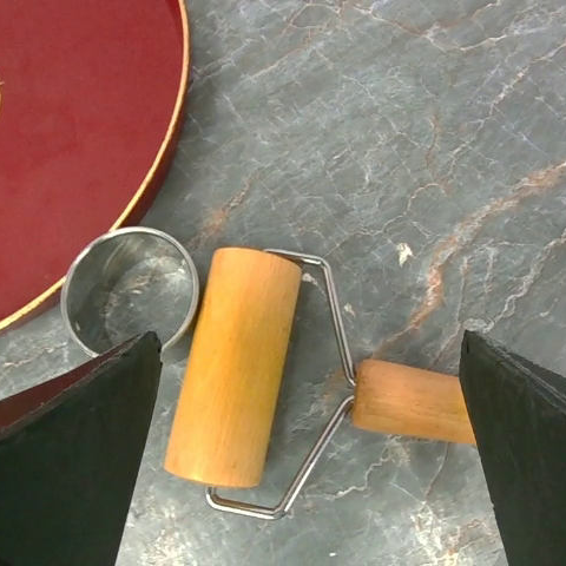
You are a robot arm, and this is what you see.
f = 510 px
I'd like to know the width of the wooden roller near 223,418.
a: 1.6 cm b: 2.5 cm c: 3.8 cm d: 1.0 cm
c
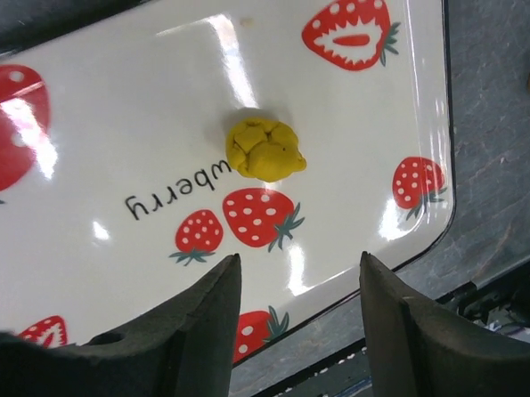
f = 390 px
I'd like to know the width of the yellow dough.
a: 2.0 cm b: 4.4 cm
b
